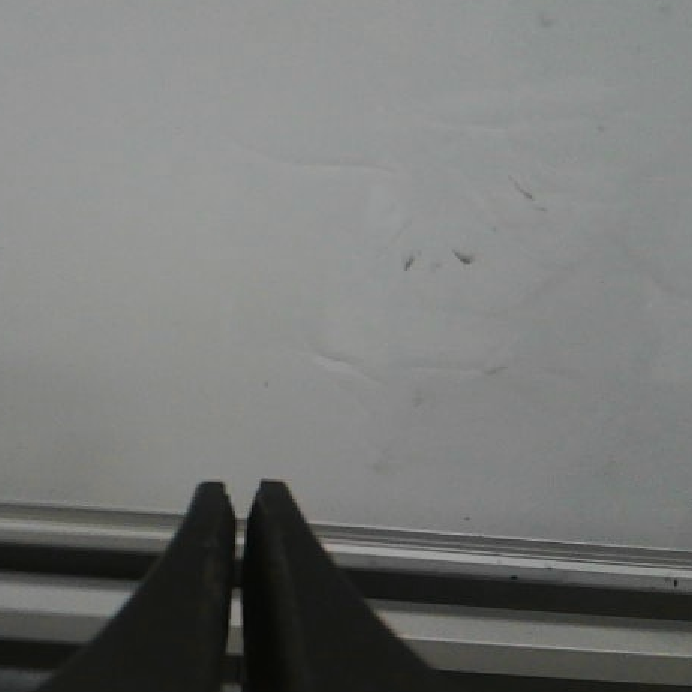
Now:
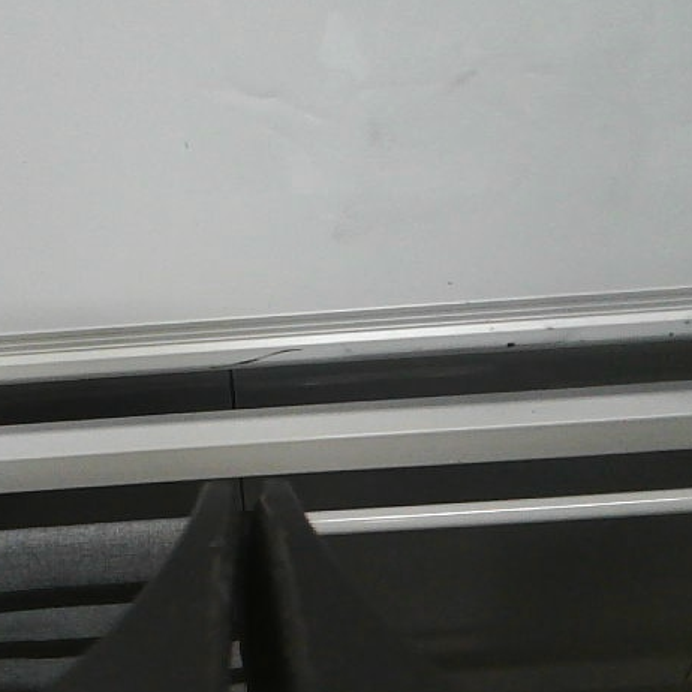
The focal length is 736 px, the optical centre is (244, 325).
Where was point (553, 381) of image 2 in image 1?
[548, 609]
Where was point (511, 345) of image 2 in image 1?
[514, 577]
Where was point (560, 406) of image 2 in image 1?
[553, 632]
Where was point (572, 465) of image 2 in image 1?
[559, 684]
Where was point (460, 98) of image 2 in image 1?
[491, 383]
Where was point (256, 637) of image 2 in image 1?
on the gripper
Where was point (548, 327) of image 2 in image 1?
[548, 566]
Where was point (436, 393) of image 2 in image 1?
[444, 604]
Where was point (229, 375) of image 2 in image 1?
hidden
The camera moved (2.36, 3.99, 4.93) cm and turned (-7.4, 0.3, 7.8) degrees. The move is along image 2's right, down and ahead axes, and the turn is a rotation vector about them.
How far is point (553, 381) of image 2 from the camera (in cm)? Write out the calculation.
In image 1: (548, 609)
Lens distortion: small
Without the rotation = (548, 609) rotated by (7.4, -0.3, -7.8) degrees = (561, 463)
Shift in y = 463 − 381 = 82 px
Pixels from centre = 463 − 325 = 138 px
Depth = (focal length × move down − pixels from centre × move ahead) ÷ shift = (736 × 3.99 − 138 × 4.93) ÷ 82 = (2936.64 − 680.34) ÷ 82 = 2256.3 ÷ 82 = 27.5 cm
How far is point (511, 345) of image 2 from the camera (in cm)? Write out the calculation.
In image 1: (514, 577)
Lens distortion: small
Without the rotation = (514, 577) rotated by (7.4, -0.3, -7.8) degrees = (526, 438)
Shift in y = 438 − 345 = 93 px
Pixels from centre = 438 − 325 = 113 px
Depth = (focal length × move down − pixels from centre × move ahead) ÷ shift = (736 × 3.99 − 113 × 4.93) ÷ 93 = (2936.64 − 557.09) ÷ 93 = 2379.55 ÷ 93 = 25.6 cm
